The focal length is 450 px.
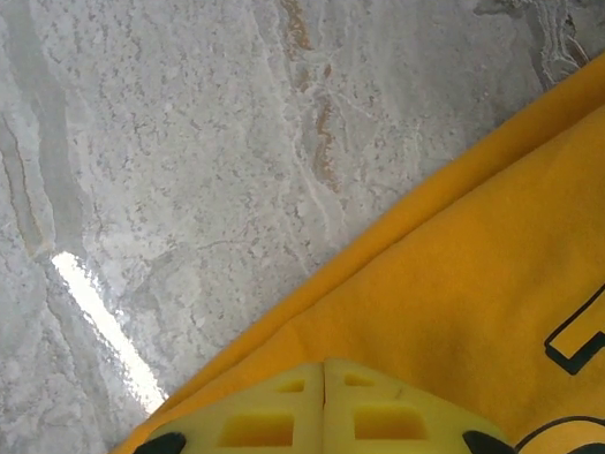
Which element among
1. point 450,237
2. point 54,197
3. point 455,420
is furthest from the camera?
point 54,197

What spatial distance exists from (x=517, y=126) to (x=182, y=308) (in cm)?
13.4

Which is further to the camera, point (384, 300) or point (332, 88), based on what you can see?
point (332, 88)

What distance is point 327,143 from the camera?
16.1 cm

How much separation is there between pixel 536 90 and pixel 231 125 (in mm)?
114

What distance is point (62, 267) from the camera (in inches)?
6.17

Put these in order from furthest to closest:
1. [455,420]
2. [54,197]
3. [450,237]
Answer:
[54,197], [450,237], [455,420]

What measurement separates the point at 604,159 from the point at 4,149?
19.9 cm

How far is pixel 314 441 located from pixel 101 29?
164 millimetres

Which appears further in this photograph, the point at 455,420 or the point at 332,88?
the point at 332,88

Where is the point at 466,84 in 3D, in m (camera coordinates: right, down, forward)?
(0.061, -0.053, 0.163)

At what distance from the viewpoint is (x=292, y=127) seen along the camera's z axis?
0.531 ft

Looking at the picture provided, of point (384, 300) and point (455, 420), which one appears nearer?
point (455, 420)

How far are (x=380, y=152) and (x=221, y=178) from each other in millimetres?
57

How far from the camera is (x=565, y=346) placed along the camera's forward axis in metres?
0.12

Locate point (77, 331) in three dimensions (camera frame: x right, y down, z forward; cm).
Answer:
(-7.6, 3.5, 15.5)

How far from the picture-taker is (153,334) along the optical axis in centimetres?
15.4

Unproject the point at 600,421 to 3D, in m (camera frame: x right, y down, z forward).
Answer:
(0.075, 0.049, 0.111)

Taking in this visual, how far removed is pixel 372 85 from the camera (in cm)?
16.3

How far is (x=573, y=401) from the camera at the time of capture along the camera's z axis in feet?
0.37

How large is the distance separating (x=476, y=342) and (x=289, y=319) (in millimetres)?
58

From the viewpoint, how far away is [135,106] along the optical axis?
16.3cm

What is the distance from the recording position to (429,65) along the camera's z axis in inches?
6.47
